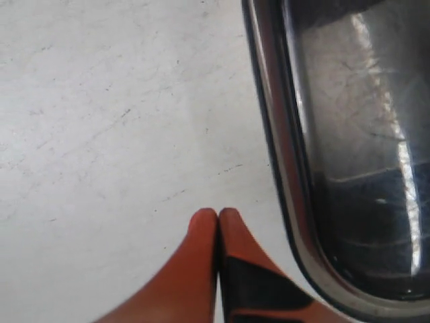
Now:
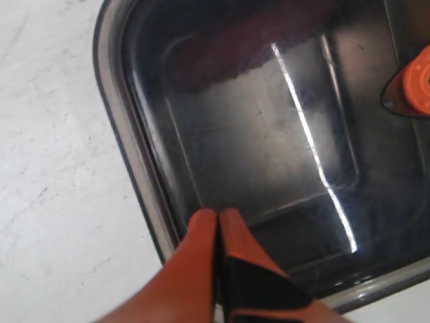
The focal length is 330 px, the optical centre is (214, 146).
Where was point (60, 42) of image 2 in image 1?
out of view
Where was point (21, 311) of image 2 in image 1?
[94, 227]
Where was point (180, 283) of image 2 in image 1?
on the gripper
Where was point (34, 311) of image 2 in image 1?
[106, 229]
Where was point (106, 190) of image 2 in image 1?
[188, 119]
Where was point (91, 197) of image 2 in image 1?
[173, 125]
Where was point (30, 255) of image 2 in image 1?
[108, 174]
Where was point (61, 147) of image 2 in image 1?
[148, 68]
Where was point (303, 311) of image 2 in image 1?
on the gripper
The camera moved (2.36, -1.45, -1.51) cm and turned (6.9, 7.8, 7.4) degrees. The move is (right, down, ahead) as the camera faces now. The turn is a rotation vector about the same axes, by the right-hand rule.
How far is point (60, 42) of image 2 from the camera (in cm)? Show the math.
Match in image 1: out of view, so can't triangulate
Estimated depth ≈ 18.0 cm
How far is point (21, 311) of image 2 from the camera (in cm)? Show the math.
Match in image 1: (94, 227)
Lens distortion: small
Without the rotation = (94, 227) rotated by (-6.9, -7.8, -7.4) degrees = (49, 297)
Parallax in x = 49 - 21 = 28 px
Pixels from centre = 49 - 214 = -165 px
Depth = (focal length * move right - pixels from centre * move ahead) / parallax = (330 * 2.36 - (-165) * (-1.51)) / 28 = (778.8 - 249.15) / 28 = 529.65 / 28 = 18.9 cm
